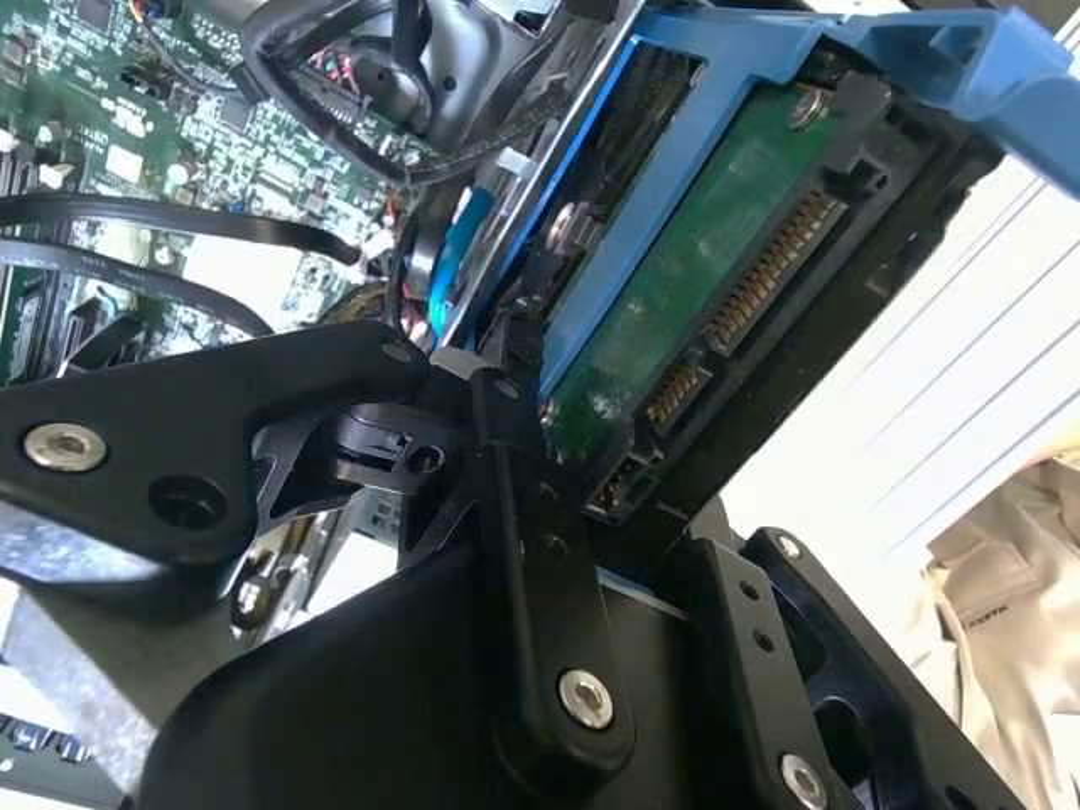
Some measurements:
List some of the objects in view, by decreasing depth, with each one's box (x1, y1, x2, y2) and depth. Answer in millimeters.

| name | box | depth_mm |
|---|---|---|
| beige cloth | [898, 462, 1080, 810] | 535 |
| green circuit board | [0, 0, 408, 385] | 274 |
| black cable | [135, 19, 243, 98] | 264 |
| black cable | [383, 216, 418, 331] | 237 |
| black cable | [390, 0, 435, 135] | 205 |
| black cable | [471, 19, 569, 137] | 205 |
| black cable | [410, 84, 572, 186] | 176 |
| black cable | [0, 192, 361, 265] | 163 |
| black cable | [0, 236, 273, 338] | 139 |
| green circuit board | [548, 88, 839, 462] | 100 |

